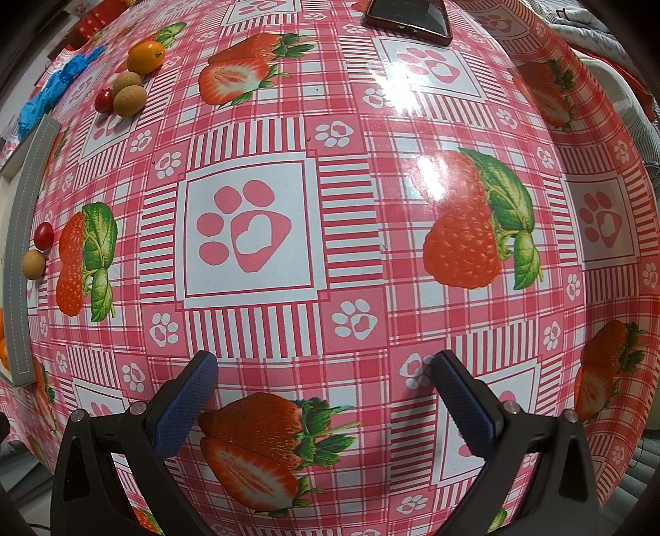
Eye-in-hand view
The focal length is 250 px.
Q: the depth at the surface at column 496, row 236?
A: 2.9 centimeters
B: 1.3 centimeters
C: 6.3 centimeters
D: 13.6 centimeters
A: D: 13.6 centimeters
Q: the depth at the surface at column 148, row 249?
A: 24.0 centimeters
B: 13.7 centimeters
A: B: 13.7 centimeters
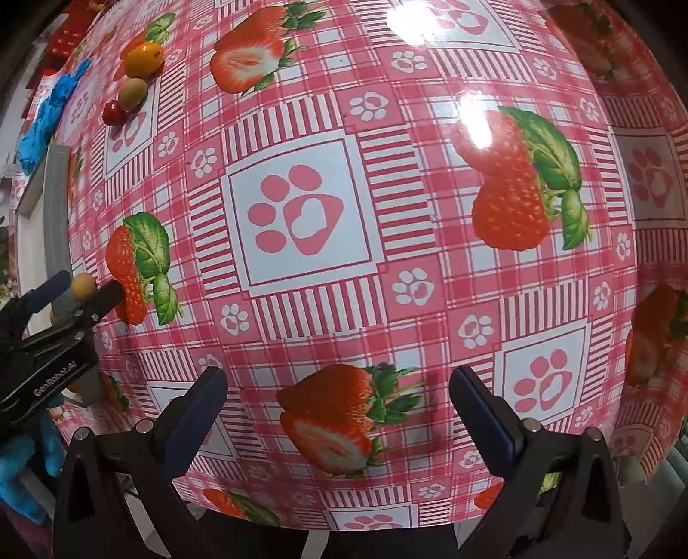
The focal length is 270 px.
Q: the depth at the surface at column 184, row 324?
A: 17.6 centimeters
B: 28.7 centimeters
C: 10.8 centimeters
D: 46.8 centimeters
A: A: 17.6 centimeters
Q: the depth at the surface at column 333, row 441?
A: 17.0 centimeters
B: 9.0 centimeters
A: A: 17.0 centimeters
